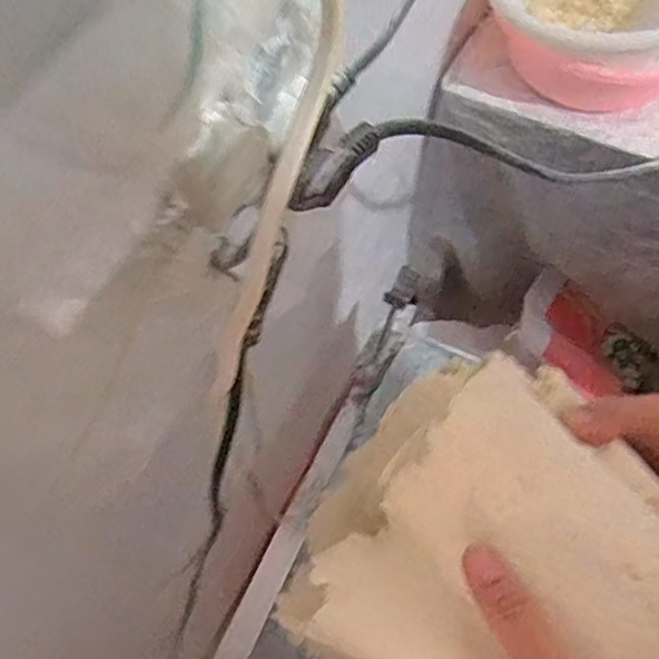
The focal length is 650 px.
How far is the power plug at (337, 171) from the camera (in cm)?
32.3
